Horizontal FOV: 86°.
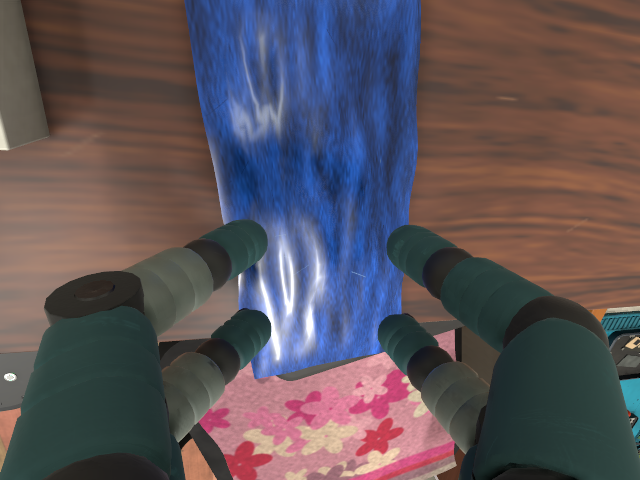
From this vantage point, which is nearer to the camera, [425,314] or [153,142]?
[153,142]

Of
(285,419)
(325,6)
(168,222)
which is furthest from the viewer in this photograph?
(285,419)

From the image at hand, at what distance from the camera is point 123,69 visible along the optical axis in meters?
0.109

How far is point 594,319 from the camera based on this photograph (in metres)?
0.069

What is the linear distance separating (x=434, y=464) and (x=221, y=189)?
831mm

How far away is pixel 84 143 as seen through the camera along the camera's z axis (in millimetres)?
115

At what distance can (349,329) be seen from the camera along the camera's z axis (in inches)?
6.78

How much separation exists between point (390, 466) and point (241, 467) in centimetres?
30.6

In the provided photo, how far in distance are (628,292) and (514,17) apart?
0.188 m

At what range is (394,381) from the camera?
59.5 centimetres

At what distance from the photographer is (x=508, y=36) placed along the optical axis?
0.434 feet

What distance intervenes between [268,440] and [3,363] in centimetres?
55.7

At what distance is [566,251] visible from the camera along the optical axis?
188 mm

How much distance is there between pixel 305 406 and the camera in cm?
57.1

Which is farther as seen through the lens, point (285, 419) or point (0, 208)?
point (285, 419)

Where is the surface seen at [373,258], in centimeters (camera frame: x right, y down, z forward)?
(2.4, 0.8, 15.8)

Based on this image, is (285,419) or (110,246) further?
(285,419)

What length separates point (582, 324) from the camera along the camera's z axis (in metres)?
0.067

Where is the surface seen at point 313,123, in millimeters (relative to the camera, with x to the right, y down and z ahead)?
(-2, -43, 127)

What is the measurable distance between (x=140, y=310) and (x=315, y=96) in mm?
90

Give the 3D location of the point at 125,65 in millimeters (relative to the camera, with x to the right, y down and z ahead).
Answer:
(-61, -55, 109)

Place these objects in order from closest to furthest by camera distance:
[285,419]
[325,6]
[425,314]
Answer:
[325,6] → [425,314] → [285,419]

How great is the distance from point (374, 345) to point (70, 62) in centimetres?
17.0
